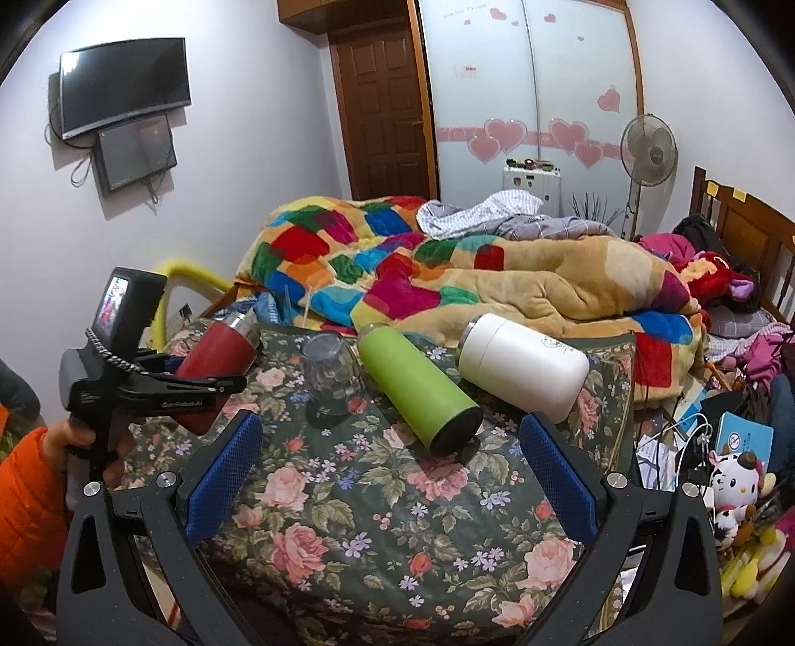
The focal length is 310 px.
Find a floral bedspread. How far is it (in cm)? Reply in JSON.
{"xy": [368, 539], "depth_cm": 23.6}
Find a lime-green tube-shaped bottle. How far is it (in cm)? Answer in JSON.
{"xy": [442, 416], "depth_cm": 26.6}
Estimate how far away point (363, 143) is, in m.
2.496
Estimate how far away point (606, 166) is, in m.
1.457
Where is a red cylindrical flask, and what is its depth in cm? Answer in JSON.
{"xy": [224, 351], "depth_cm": 25.2}
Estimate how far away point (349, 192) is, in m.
2.829
